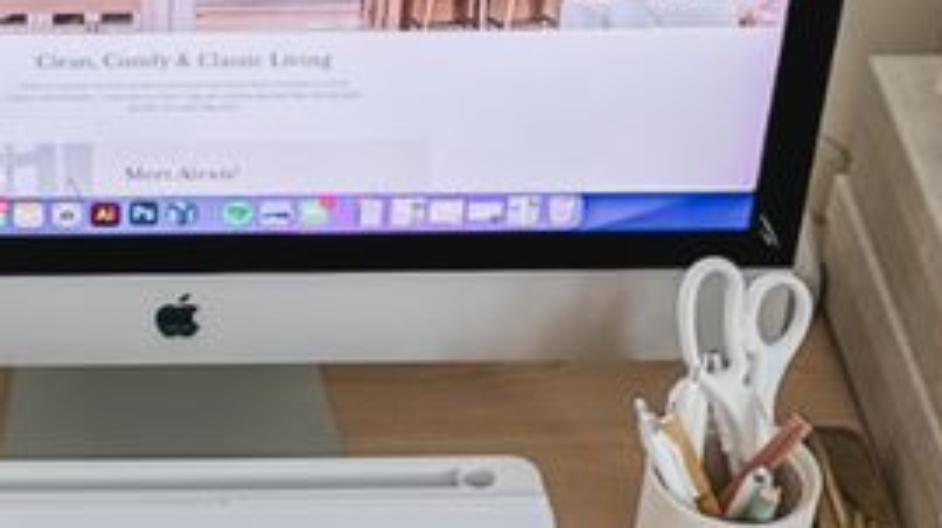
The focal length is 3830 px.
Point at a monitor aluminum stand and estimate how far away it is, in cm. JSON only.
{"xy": [169, 414], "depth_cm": 193.0}
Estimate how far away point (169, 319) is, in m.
1.84
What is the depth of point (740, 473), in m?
1.81
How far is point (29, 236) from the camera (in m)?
1.82
